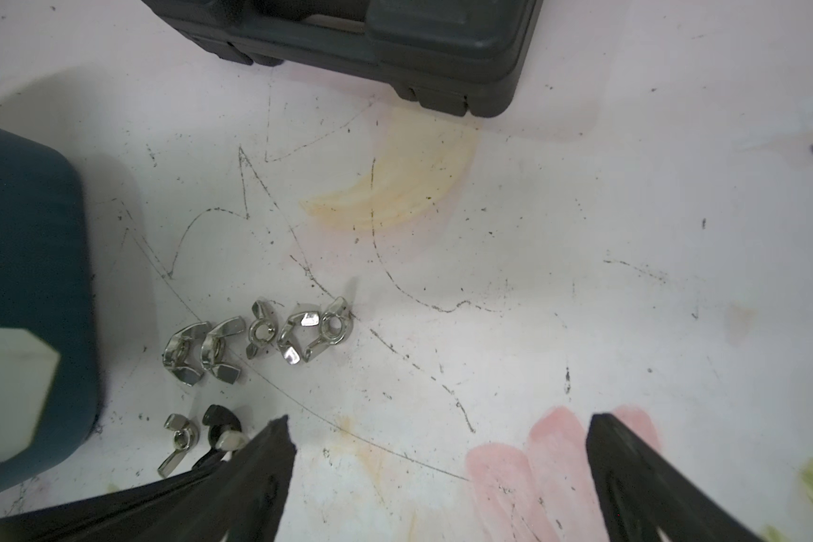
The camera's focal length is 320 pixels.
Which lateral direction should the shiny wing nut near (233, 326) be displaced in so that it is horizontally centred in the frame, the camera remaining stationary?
Right

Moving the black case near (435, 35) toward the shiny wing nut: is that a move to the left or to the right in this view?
Left

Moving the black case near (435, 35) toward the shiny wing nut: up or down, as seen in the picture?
Down

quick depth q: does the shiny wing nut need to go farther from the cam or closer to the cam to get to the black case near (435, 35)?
Closer

